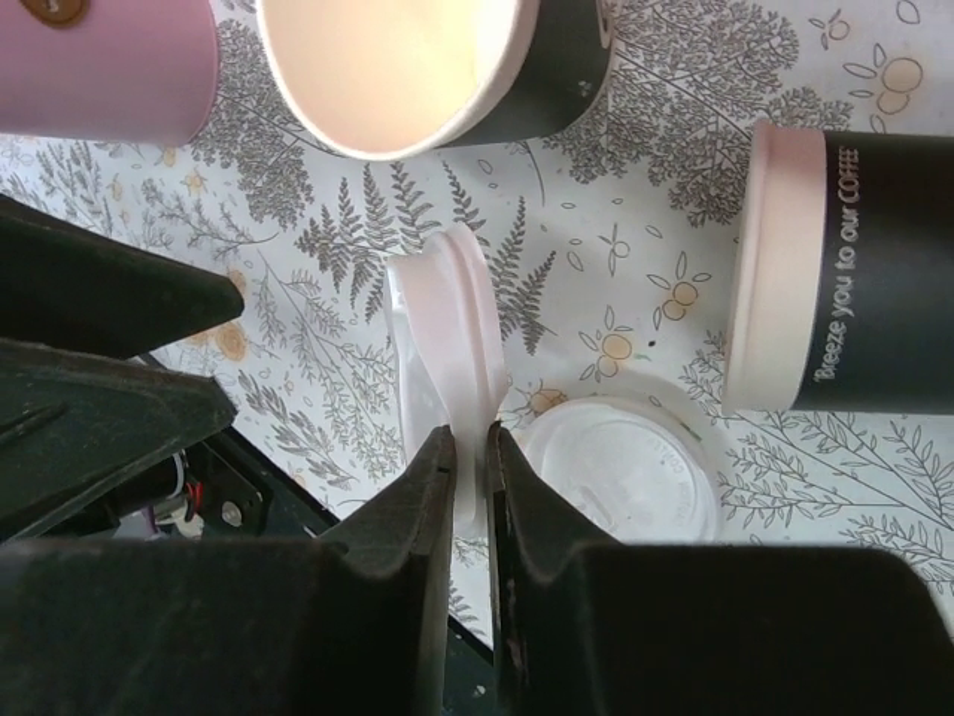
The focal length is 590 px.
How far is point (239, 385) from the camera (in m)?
0.393
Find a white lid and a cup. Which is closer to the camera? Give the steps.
White lid: pixel (441, 306), depth ≈ 14.1 cm
Cup: pixel (389, 81), depth ≈ 20.0 cm
Comparison: 14.1 < 20.0
Closer to the camera: white lid
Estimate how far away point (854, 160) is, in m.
0.140
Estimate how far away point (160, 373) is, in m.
0.142
